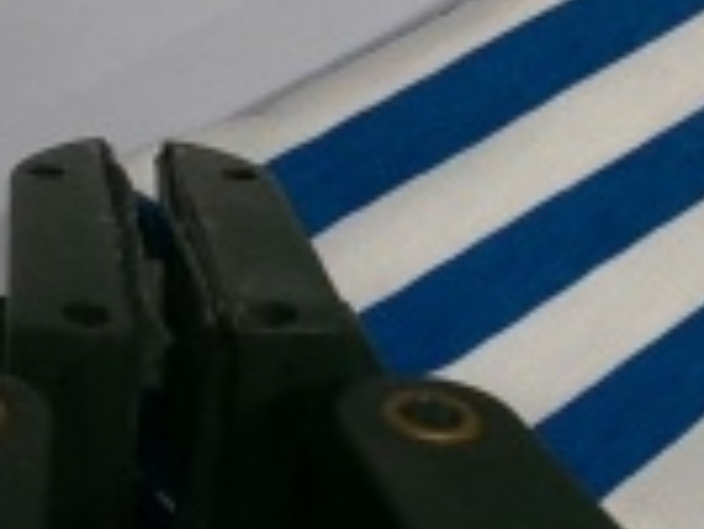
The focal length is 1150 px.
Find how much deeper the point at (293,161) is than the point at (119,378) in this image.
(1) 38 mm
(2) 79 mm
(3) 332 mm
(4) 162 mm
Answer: 1
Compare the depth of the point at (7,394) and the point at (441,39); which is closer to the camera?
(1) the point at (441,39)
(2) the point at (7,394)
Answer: 2
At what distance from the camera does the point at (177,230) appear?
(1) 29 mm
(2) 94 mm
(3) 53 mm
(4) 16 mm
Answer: 2
